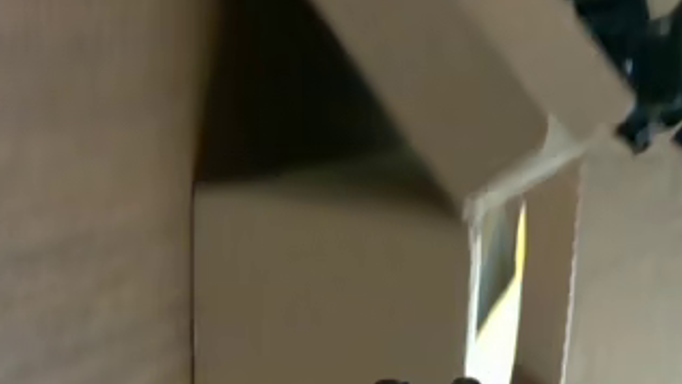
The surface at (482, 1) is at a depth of 0.367 meters.
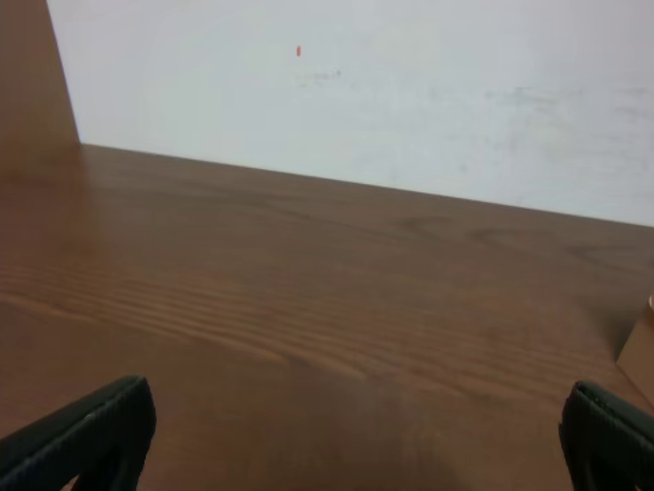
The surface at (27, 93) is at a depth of 0.620 meters.
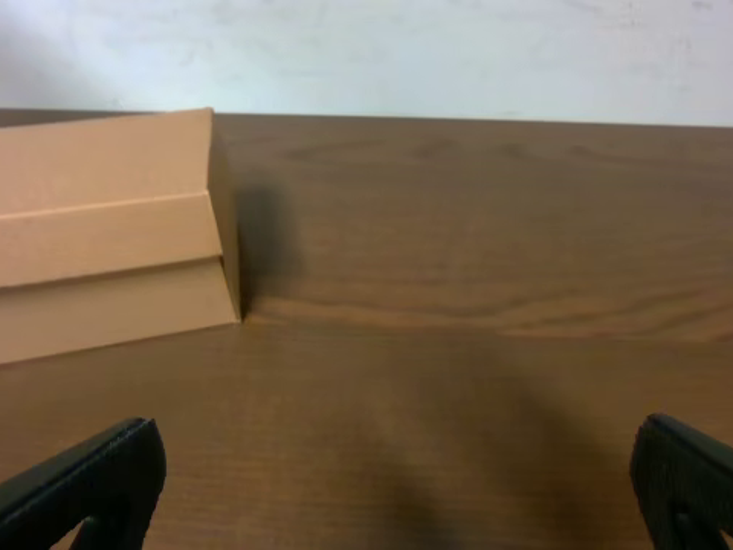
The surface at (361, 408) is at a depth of 0.284 meters.
